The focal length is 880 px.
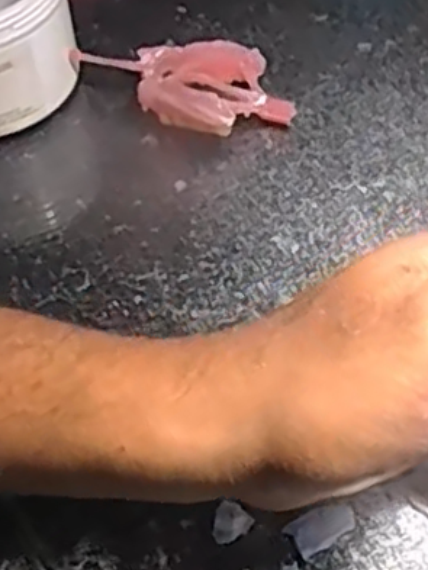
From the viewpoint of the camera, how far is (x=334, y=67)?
42.0 cm

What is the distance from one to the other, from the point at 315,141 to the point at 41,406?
0.209m

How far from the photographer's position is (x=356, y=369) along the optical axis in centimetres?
19.7

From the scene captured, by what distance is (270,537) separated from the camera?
0.270m

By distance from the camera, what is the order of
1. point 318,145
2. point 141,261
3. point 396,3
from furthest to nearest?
point 396,3 → point 318,145 → point 141,261

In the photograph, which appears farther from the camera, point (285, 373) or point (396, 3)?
point (396, 3)

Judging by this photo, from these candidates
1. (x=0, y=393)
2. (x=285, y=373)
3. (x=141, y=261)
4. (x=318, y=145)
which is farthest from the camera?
(x=318, y=145)

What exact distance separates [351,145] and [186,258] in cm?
9.5

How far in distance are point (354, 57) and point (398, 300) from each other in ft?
0.827

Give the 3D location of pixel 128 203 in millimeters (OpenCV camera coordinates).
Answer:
(-36, -33, 370)

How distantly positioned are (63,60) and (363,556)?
25.4 centimetres

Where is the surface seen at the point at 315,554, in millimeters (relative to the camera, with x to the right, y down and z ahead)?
(31, 83, 266)

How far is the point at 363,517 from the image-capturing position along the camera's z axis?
274 millimetres

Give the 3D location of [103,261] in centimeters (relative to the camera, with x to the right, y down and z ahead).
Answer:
(-4.3, -0.9, 35.0)

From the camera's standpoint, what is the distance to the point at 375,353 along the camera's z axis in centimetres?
19.6

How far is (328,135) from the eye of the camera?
1.286 ft

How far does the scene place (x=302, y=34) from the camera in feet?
1.450

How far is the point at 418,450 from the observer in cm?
20.1

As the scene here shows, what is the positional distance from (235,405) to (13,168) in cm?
21.6

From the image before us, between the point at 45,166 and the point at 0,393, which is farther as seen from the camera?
the point at 45,166

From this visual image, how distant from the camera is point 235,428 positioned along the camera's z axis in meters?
0.211

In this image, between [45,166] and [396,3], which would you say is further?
[396,3]

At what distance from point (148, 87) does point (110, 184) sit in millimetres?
48
